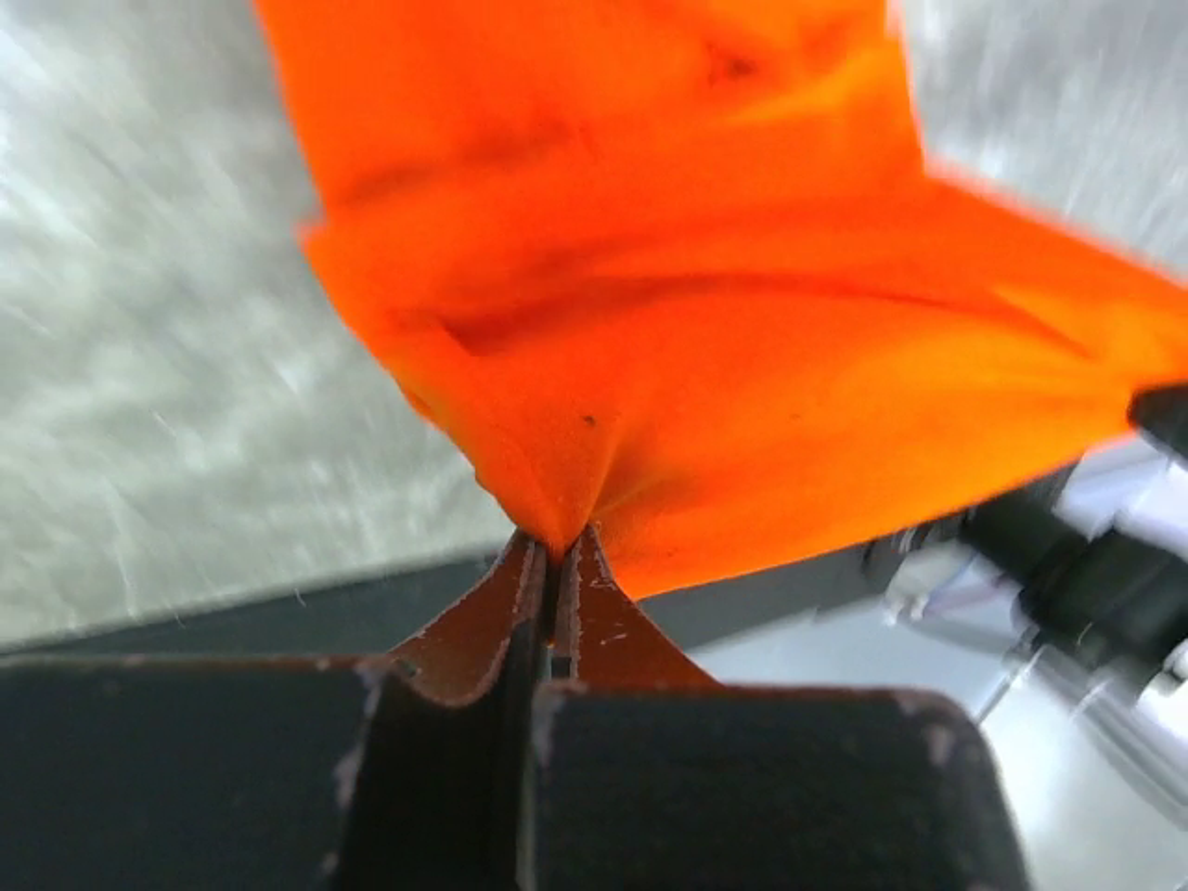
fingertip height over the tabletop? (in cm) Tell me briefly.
The tips are 11.7 cm up.
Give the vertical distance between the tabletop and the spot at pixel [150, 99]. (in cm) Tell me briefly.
It's 0.0 cm up.
